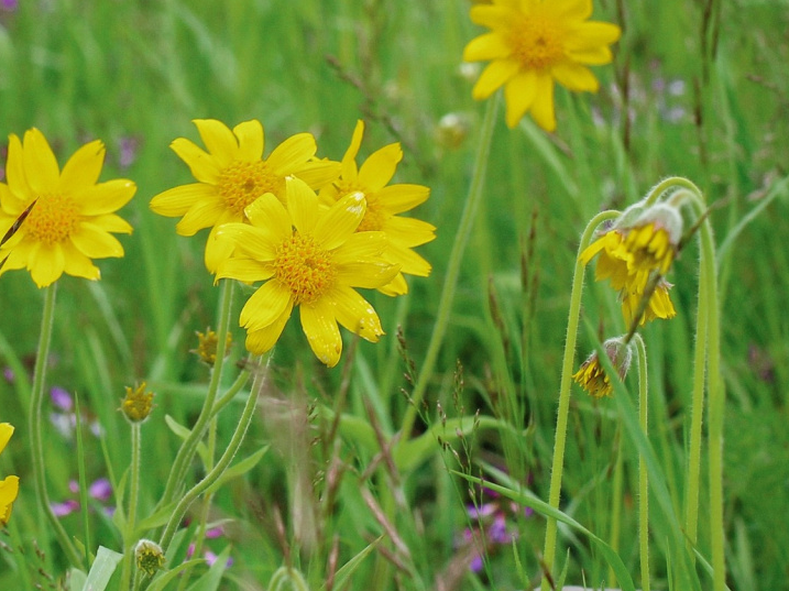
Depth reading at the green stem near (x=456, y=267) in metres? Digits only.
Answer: 0.440
